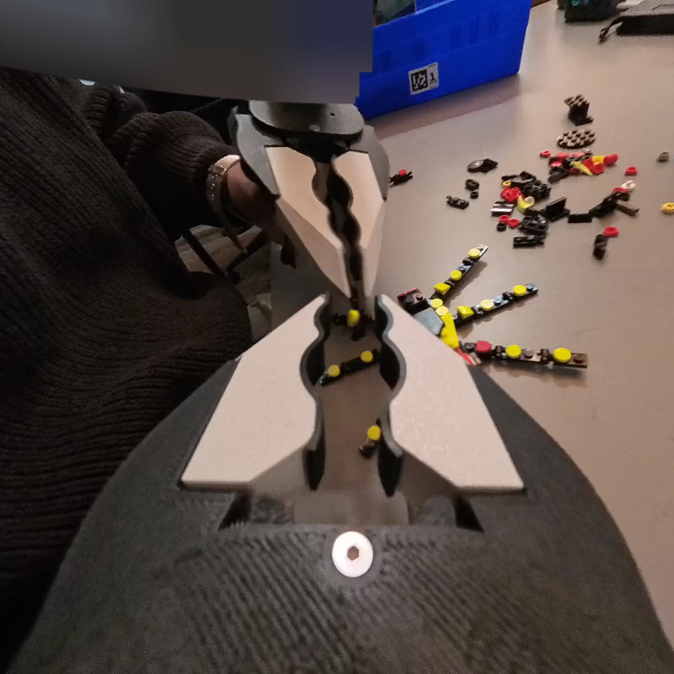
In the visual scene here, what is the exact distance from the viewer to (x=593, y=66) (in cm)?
38.7

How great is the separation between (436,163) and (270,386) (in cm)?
36.7

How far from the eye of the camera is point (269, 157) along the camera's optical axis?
18.2cm

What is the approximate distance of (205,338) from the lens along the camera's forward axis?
0.23 metres

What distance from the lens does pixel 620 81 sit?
1.144 feet

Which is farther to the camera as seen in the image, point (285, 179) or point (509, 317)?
point (509, 317)

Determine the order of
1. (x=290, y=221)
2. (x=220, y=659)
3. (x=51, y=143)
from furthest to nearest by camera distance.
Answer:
1. (x=51, y=143)
2. (x=290, y=221)
3. (x=220, y=659)

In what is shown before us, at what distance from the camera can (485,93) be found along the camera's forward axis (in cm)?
43.4

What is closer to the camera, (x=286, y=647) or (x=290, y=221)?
(x=286, y=647)

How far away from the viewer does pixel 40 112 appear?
20.9 cm

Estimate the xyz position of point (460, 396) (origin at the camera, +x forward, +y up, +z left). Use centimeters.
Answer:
(8.2, -1.5, -3.1)

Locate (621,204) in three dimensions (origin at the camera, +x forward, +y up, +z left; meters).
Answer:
(0.234, 0.100, -0.216)

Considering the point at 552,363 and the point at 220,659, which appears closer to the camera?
the point at 220,659

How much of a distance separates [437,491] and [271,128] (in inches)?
8.10

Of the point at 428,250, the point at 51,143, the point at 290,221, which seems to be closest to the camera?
the point at 290,221

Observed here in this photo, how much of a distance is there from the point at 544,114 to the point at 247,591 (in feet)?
1.61

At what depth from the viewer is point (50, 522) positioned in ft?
0.48

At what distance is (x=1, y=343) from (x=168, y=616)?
0.17m

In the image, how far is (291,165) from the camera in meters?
0.18

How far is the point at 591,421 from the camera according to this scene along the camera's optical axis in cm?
16.2

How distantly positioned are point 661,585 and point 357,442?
137mm

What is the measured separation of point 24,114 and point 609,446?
0.36m

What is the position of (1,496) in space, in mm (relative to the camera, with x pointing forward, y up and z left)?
(139, -62, 131)
